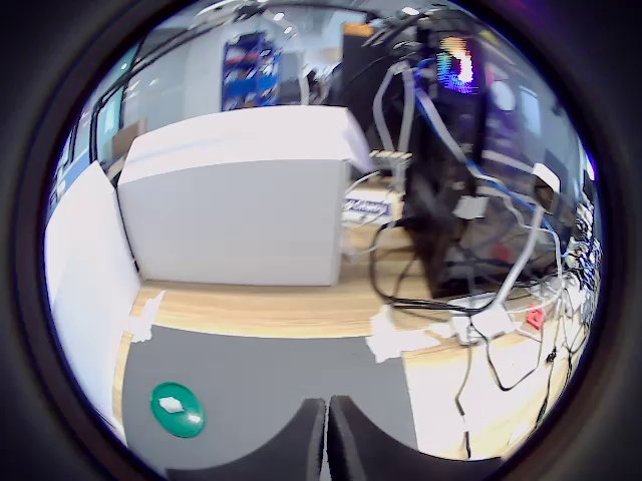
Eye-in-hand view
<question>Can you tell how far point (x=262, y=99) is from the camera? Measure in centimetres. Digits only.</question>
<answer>339.2</answer>
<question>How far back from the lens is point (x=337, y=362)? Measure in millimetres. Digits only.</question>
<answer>309</answer>
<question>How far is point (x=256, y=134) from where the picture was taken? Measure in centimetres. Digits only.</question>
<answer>29.7</answer>
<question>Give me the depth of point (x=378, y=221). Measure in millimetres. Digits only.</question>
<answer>551</answer>
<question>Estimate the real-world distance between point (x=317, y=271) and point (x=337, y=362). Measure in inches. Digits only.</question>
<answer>5.4</answer>
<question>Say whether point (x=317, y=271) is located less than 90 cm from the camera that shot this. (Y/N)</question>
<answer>Y</answer>
